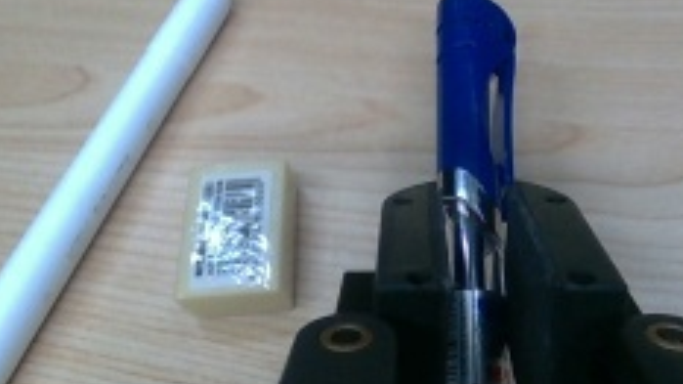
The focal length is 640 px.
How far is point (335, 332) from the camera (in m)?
0.074
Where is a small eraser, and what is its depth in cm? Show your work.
Position in the image: (235, 235)
Endpoints: (235, 165), (235, 312)
Span in pixels = 312 − 165 = 147 px
Actual span ≈ 3.2 cm
Depth = focal length × actual span ÷ span in pixels = 640 × 3.2 ÷ 147 = 13.9 cm
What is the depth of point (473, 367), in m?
0.089
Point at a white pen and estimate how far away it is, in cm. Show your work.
Position in the image: (54, 247)
Endpoints: (12, 249), (66, 285)
Span in pixels = √((66 − 12)² + (285 − 249)²) = 65 px
Actual span ≈ 1.4 cm
Depth = focal length × actual span ÷ span in pixels = 640 × 1.4 ÷ 65 = 13.8 cm
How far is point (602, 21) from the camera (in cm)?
17.0
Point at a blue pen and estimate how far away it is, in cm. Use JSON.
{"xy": [473, 109], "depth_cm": 11.3}
